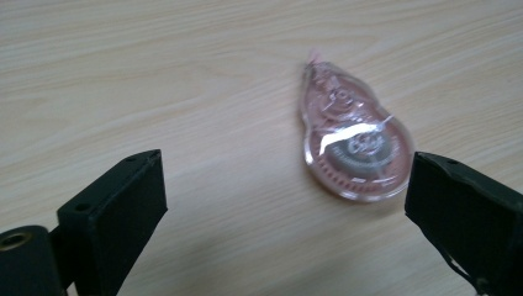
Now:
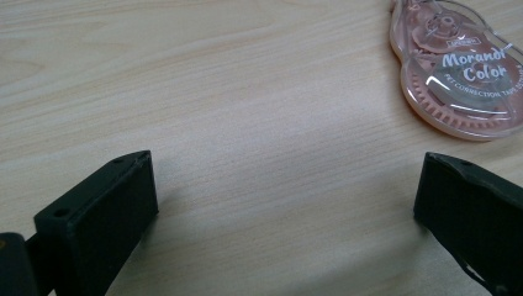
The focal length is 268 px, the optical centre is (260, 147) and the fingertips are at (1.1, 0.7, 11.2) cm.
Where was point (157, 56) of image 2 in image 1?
[92, 131]
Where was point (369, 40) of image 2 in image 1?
[283, 107]
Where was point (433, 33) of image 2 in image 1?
[331, 105]
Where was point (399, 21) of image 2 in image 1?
[307, 91]
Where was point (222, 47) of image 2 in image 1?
[153, 120]
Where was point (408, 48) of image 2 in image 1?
[312, 118]
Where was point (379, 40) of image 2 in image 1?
[292, 106]
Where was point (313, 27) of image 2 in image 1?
[236, 97]
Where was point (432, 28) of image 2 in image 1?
[331, 100]
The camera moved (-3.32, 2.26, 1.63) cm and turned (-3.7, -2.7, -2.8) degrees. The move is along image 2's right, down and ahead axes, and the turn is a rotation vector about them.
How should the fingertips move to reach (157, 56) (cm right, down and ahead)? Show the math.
Same point in image 1: (92, 131)
Lens distortion: small
Corrected for the turn = (92, 131) rotated by (3.7, 2.7, 2.8) degrees = (109, 106)
Shift in y = 106 − 56 = 50 px
Pixels from centre = 106 − 147 = -41 px
Depth = (focal length × move down − pixels from centre × move ahead) / shift = (268 × 2.26 − (-41) × 1.63) / 50 = (605.68 − (-66.83)) / 50 = 672.51 / 50 = 13.5 cm
Right of the camera = (x − centre x) × depth / focal length = (157 − 260) × 13.5 / 268 = -5.2 cm
Down from the camera = (y − centre y) × depth / focal length = (56 − 147) × 13.5 / 268 = -4.6 cm
Offset = (right, down, depth) − fingertips = (-5.2, -4.6, 13.5) − (1.1, 0.7, 11.2) = (-6.3, -5.3, 2.3) cm
Between the fingers? no
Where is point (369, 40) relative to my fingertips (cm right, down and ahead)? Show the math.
Same point in image 1: (283, 107)
Lens distortion: small
Corrected for the turn = (283, 107) rotated by (3.7, 2.7, 2.8) degrees = (299, 90)
Shift in x = 299 − 369 = -70 px
Pixels from centre = 299 − 260 = 39 px
Depth = (focal length × move right − pixels from centre × move ahead) / shift = (268 × (-3.32) − 39 × 1.63) / (-70) = (-889.76 − 63.57) / (-70) = -953.33 / (-70) = 13.6 cm
Right of the camera = (x − centre x) × depth / focal length = (369 − 260) × 13.6 / 268 = 5.5 cm
Down from the camera = (y − centre y) × depth / focal length = (40 − 147) × 13.6 / 268 = -5.4 cm
Offset = (right, down, depth) − fingertips = (5.5, -5.4, 13.6) − (1.1, 0.7, 11.2) = (4.4, -6.1, 2.4) cm
Between the fingers? no
